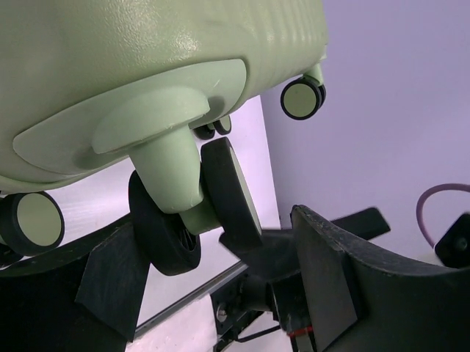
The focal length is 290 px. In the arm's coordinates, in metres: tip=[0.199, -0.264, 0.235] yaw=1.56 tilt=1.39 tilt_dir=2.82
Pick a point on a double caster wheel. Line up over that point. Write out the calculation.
Double caster wheel: pixel (231, 194)
Where the gripper would land: (48, 236)
Gap right in the picture ≈ -0.023 m (as if seen from straight overhead; perspective puts the point's pixel right of the landing spot)
Gap up in the picture ≈ 0.001 m
Picture right, in the arm's axes = (cos(yaw), sin(yaw)) = (cos(1.56), sin(1.56)) = (0.011, 1.000)
Picture up, in the arm's axes = (-sin(yaw), cos(yaw)) = (-1.000, 0.011)
Move = gap right · picture right + gap up · picture up = -0.023 · (0.011, 1.000) + 0.001 · (-1.000, 0.011) = (-0.001, -0.023) m
New position = tip + move = (0.199, -0.264) + (-0.001, -0.023) = (0.198, -0.287) m
Length of the move = √((-0.001)² + (-0.023)²) = 0.023 m
Lined up already (within 0.02 m)? 0.023 ≥ 0.02, so no
